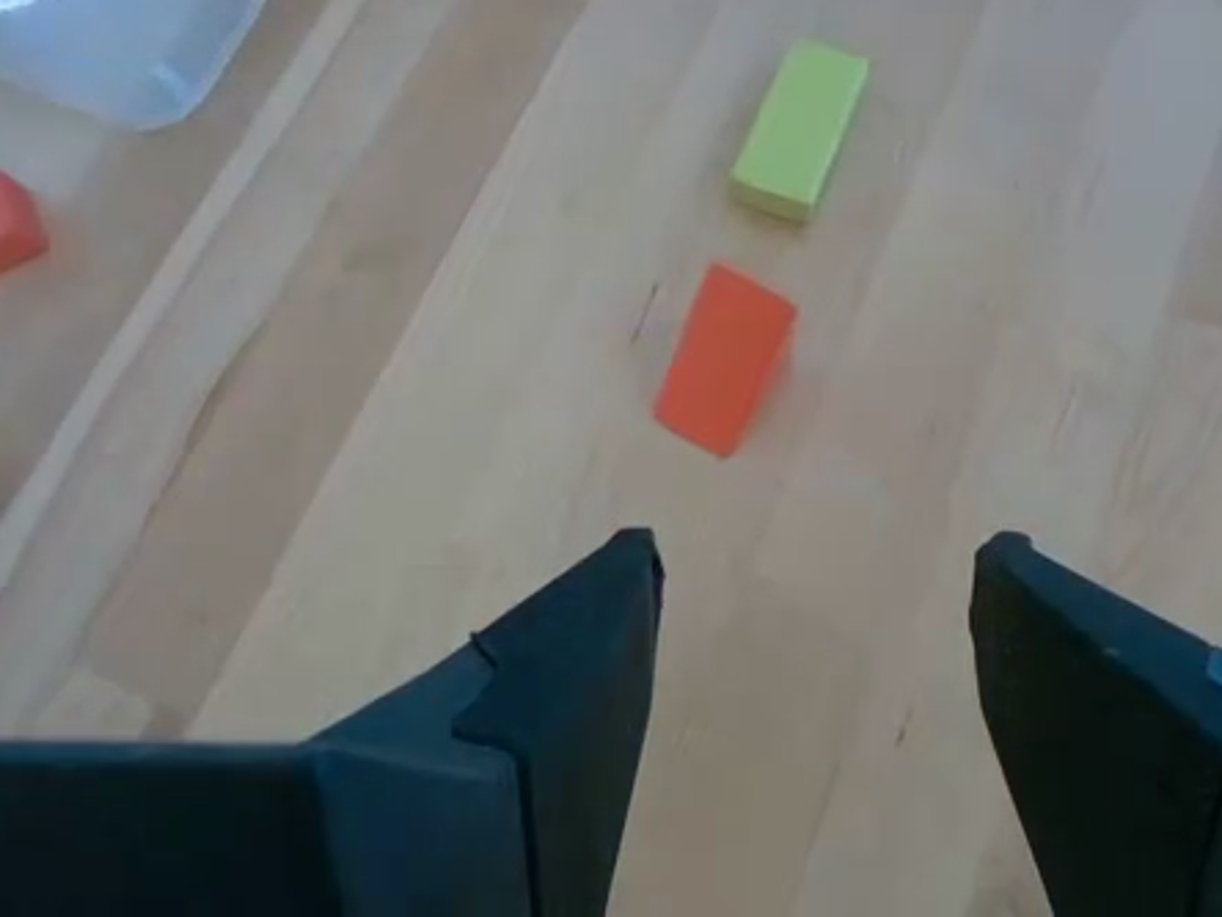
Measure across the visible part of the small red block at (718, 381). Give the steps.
Physical size ≈ 5.5 cm
Endpoints: (693, 442), (759, 285)
Size in the image = √((759 - 693)² + (442 - 285)²) = 170 px
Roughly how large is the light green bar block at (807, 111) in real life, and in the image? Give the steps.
Physical size ≈ 6.7 cm
Endpoints: (763, 211), (836, 47)
Size in the image = √((836 - 763)² + (211 - 47)²) = 180 px
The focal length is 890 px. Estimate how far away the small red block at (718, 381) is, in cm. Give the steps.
Depth = focal length · physical size / size in the image = 890 · 5.5 / 170 = 28.8 cm
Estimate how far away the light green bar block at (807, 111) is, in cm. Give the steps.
Depth = focal length · physical size / size in the image = 890 · 6.7 / 180 = 33.1 cm
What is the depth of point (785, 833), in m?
0.26
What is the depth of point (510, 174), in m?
0.32
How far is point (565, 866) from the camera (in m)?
0.07
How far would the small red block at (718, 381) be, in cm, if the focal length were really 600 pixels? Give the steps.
Depth = focal length · physical size / size in the image = 600 · 5.5 / 170 = 19.4 cm
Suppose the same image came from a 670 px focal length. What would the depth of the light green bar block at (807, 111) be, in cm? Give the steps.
Depth = focal length · physical size / size in the image = 670 · 6.7 / 180 = 24.9 cm
